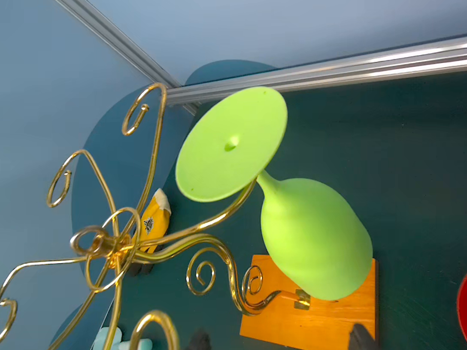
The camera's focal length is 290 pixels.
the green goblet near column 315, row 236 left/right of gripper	right
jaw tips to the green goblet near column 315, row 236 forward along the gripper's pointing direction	10.5 centimetres
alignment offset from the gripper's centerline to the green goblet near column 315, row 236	right by 3.2 centimetres, down by 4.1 centimetres
